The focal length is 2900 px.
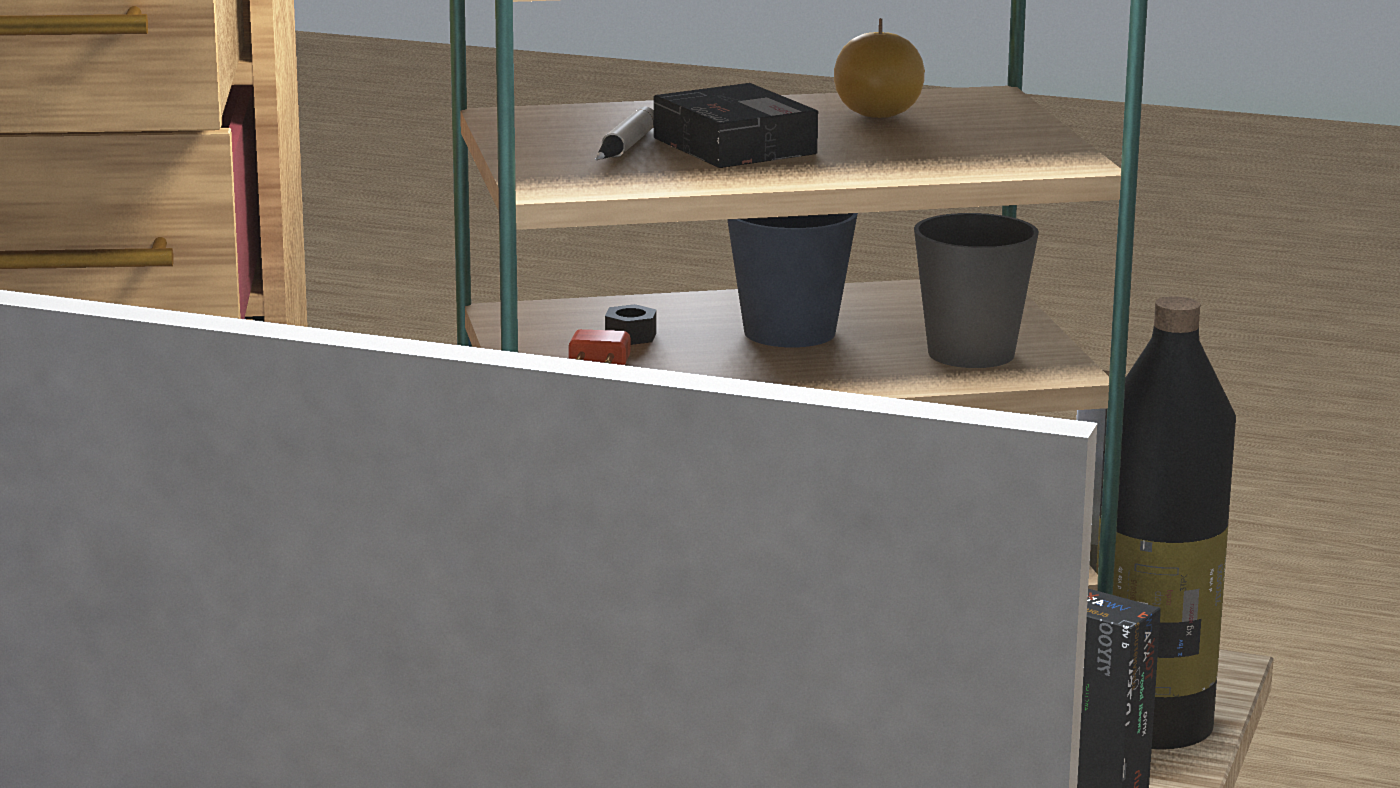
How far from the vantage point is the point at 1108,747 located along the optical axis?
1.822 metres

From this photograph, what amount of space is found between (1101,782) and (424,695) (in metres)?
0.565

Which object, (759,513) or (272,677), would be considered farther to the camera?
(272,677)

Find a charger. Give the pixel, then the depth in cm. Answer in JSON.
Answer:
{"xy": [600, 346], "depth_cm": 186.6}

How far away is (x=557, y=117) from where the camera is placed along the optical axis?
75.97 inches

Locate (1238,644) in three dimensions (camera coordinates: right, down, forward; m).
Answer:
(0.688, 0.320, 3.700)

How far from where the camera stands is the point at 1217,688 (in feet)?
6.902

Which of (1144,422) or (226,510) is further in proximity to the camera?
(1144,422)

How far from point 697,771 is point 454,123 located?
0.683 meters

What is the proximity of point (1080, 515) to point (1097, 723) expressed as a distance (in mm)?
561

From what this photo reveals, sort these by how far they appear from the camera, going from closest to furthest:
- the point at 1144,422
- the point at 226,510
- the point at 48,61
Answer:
the point at 226,510 → the point at 48,61 → the point at 1144,422

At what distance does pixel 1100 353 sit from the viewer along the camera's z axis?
478.2 centimetres

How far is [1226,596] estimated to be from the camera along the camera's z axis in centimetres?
384.3

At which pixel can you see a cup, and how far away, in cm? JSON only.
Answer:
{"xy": [974, 285], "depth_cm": 184.9}

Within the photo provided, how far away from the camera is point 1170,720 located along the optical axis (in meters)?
2.004

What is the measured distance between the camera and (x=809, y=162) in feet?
5.989

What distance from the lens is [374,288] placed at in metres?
5.092

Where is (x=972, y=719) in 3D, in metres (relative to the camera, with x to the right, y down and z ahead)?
(0.126, 0.150, 1.339)

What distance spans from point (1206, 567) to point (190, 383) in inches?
32.27
